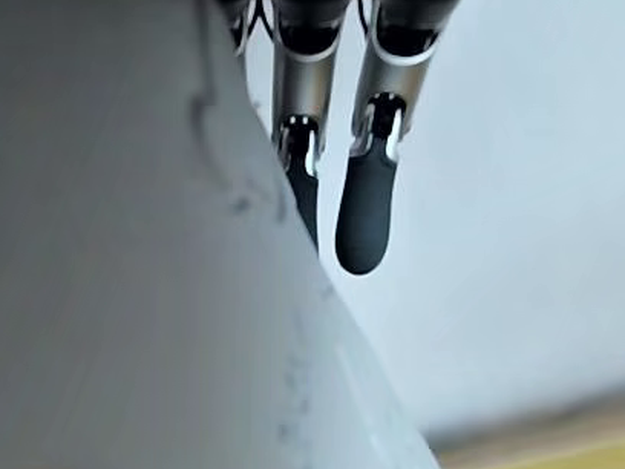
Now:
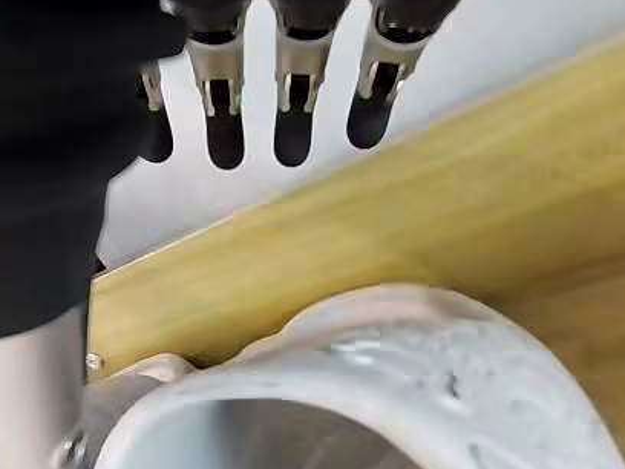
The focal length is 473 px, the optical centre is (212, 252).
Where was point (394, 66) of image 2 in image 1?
on the gripper
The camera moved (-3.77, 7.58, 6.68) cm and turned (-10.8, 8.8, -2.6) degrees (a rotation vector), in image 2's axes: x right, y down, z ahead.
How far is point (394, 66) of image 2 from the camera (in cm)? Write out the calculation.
In image 1: it moves with the camera, so can't triangulate
Estimated depth ≈ 12.0 cm
